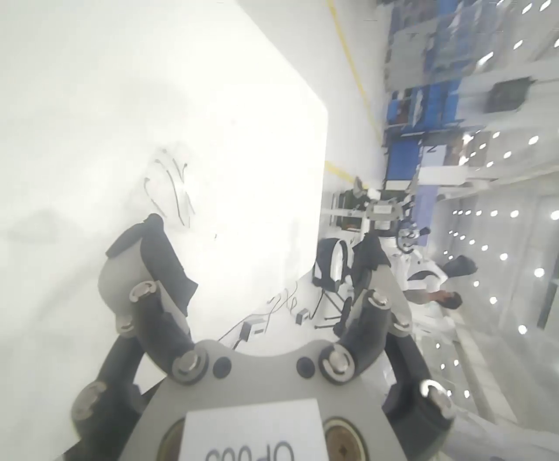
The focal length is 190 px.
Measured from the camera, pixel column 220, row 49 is 12 inches away.
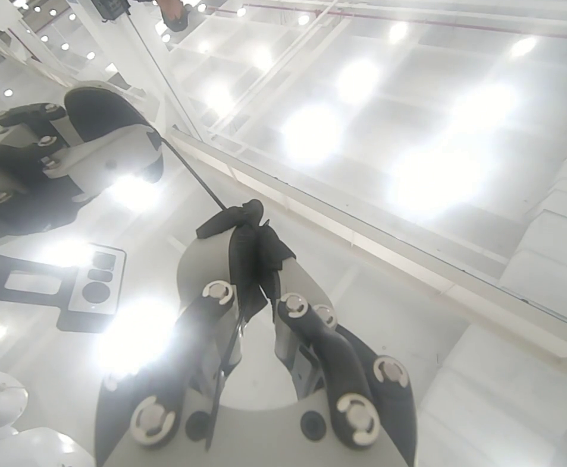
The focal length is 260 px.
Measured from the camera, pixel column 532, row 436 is 220 inches away.
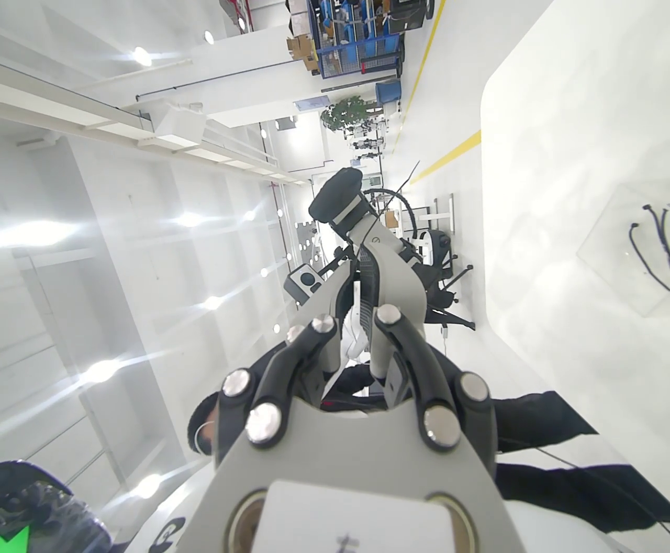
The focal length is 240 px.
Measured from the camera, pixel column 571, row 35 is 12 inches away.
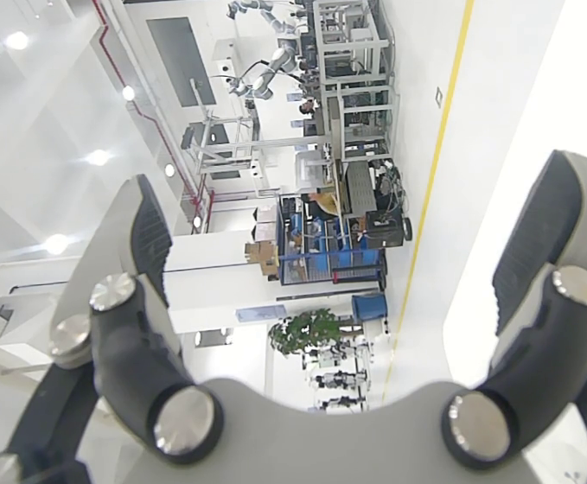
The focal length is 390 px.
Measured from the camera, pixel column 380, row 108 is 150 inches away.
